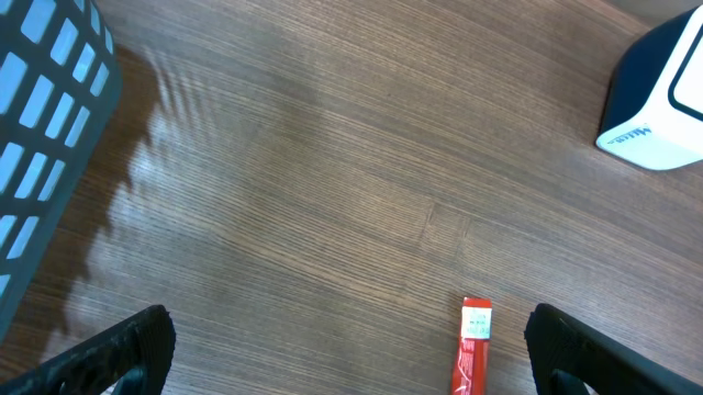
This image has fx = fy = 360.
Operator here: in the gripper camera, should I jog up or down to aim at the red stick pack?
down
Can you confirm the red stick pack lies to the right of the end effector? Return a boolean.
True
